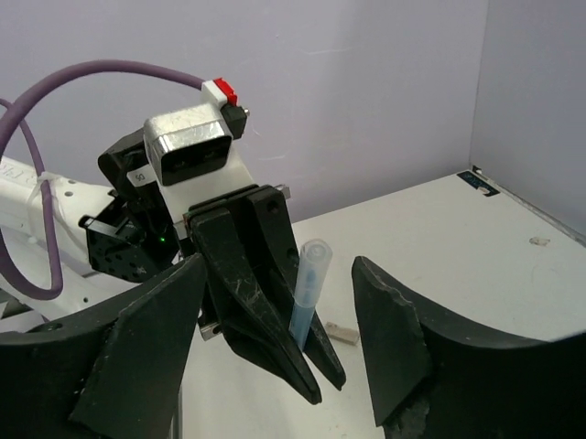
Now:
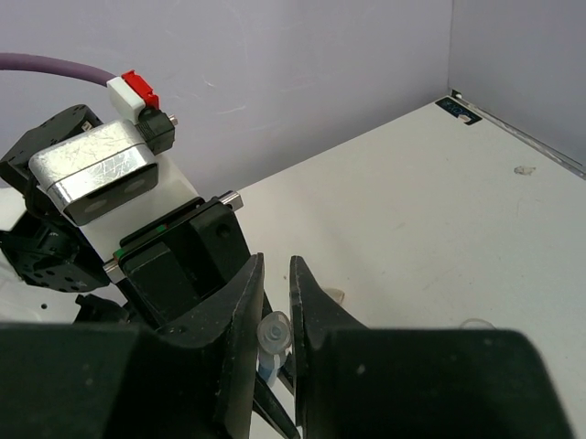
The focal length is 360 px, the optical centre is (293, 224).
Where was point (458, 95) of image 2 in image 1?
[478, 171]
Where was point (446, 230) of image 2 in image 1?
[461, 287]
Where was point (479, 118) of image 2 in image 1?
[497, 192]
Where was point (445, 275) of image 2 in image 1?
hidden
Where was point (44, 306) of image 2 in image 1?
[85, 300]
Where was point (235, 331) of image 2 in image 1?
on the gripper
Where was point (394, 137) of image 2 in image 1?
[416, 200]
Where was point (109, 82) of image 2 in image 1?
moved
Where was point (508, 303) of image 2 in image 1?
hidden
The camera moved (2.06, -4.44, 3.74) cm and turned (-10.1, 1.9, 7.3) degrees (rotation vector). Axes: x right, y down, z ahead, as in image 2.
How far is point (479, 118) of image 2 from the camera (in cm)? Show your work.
In image 1: (497, 192)
Lens distortion: small
Without the rotation = (497, 192) rotated by (10.1, -1.9, -7.3) degrees = (479, 102)
Shift in y = 102 - 118 = -16 px
Pixels from centre = 102 - 224 = -122 px
Depth = (focal length * move down - pixels from centre * move ahead) / shift = (360 * (-4.44) - (-122) * 3.74) / (-16) = (-1598.4 - (-456.28)) / (-16) = -1142.12 / (-16) = 71.4 cm
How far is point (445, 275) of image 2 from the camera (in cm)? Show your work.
In image 1: hidden, so can't triangulate
Depth by eye ≈ 51.1 cm
